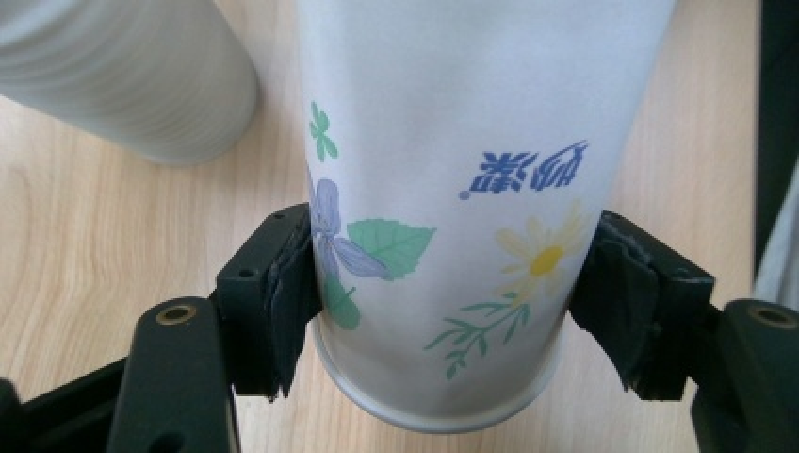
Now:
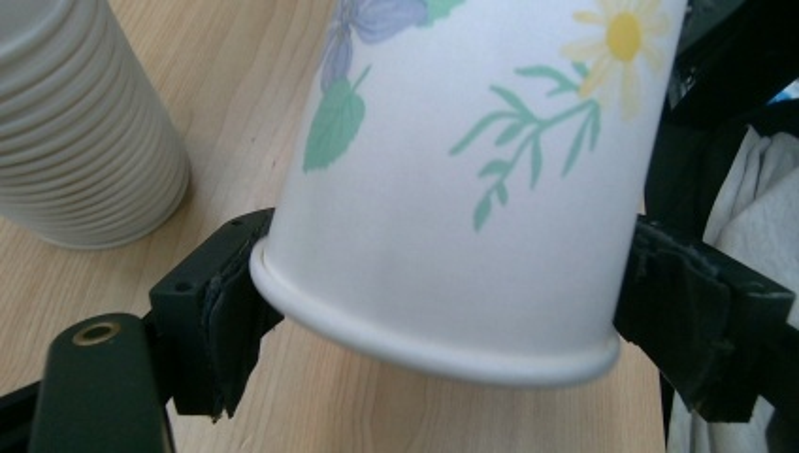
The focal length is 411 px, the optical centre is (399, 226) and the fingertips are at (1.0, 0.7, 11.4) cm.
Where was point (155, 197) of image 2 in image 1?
[232, 107]
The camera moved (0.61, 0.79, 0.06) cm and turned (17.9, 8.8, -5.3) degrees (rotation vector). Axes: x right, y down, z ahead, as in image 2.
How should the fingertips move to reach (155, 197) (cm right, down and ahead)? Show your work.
In image 1: (232, 107)
Lens distortion: small
Without the rotation = (232, 107) rotated by (-17.9, -8.8, 5.3) degrees = (169, 217)
Parallax in y = 217 - 197 = 20 px
Pixels from centre = 217 - 226 = -9 px
Depth = (focal length * move down - pixels from centre * move ahead) / parallax = (411 * 0.79 - (-9) * 0.06) / 20 = (324.69 - (-0.54)) / 20 = 325.23 / 20 = 16.3 cm
Right of the camera = (x - centre x) * depth / focal length = (155 - 399) * 16.3 / 411 = -9.7 cm
Down from the camera = (y - centre y) * depth / focal length = (197 - 226) * 16.3 / 411 = -1.2 cm
Offset = (right, down, depth) - fingertips = (-9.7, -1.2, 16.3) - (1.0, 0.7, 11.4) = (-10.7, -1.9, 4.9) cm
Would the fingertips close on that exact spot? no
